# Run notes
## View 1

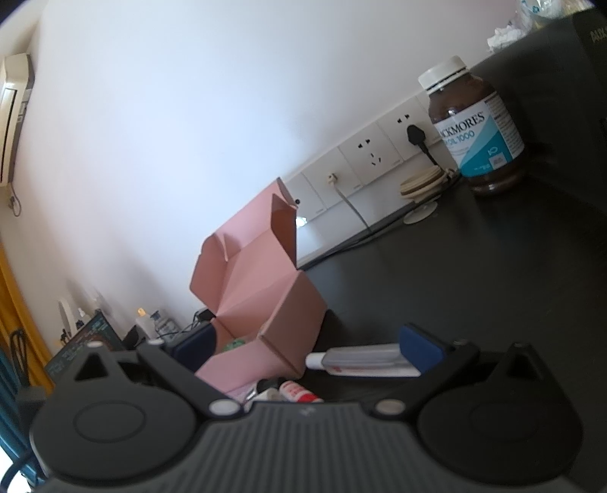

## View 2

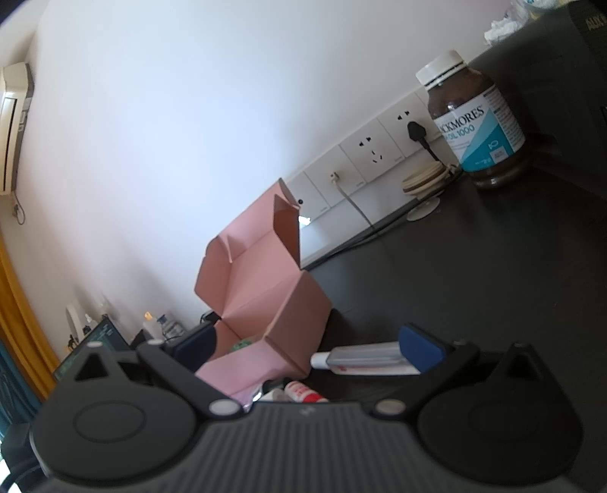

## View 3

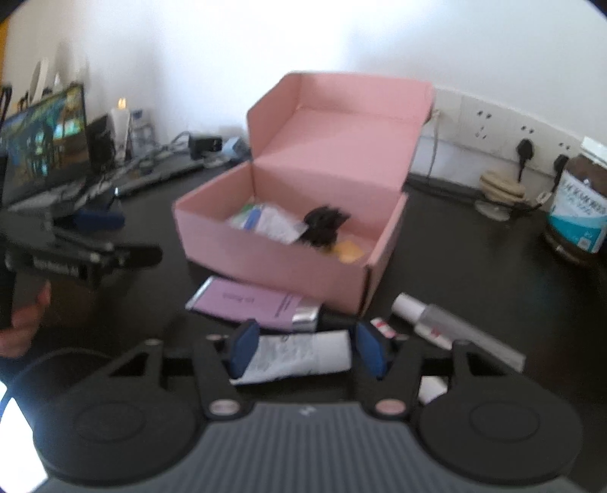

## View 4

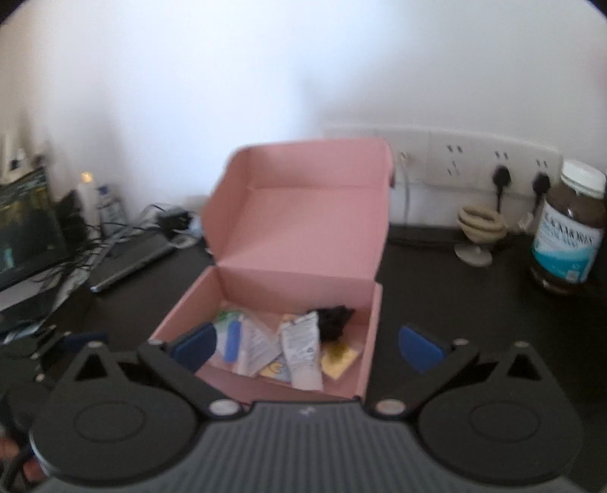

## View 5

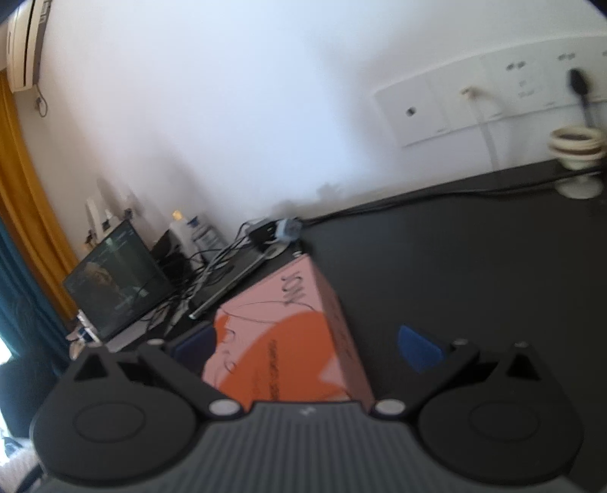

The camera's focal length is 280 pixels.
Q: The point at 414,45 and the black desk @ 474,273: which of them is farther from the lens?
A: point at 414,45
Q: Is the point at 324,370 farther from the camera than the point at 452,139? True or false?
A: false
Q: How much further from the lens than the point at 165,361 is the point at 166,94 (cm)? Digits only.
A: 44.4
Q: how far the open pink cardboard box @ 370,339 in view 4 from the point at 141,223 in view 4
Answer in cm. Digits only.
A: 61.9
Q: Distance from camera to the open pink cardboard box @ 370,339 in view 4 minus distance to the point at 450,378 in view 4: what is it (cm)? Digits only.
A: 12.6
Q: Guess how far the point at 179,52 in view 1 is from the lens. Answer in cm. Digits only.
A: 46.6
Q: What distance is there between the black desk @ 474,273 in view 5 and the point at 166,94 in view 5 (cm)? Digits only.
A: 68.8
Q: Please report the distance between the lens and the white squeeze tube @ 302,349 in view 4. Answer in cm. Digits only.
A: 23.3
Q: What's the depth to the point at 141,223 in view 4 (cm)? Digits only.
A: 59.7
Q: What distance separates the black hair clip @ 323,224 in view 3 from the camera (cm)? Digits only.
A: 24.6
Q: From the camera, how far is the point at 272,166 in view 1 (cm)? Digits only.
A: 53.8
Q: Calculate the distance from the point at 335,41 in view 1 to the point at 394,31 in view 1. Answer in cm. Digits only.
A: 11.1
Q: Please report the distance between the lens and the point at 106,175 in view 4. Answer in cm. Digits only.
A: 59.3
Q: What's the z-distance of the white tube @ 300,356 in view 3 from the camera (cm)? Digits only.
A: 15.9
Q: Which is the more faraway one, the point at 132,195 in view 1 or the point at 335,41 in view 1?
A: point at 132,195 in view 1
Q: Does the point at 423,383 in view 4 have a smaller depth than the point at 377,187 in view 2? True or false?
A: true
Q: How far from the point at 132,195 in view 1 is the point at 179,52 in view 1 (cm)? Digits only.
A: 41.3
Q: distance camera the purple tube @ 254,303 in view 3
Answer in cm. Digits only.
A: 19.9
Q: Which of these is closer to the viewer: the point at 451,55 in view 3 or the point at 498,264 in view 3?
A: point at 498,264 in view 3
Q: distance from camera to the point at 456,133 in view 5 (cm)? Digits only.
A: 32.0
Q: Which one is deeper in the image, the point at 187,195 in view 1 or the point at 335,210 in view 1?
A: point at 187,195 in view 1
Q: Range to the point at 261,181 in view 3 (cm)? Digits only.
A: 30.6
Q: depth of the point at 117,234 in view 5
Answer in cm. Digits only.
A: 62.4
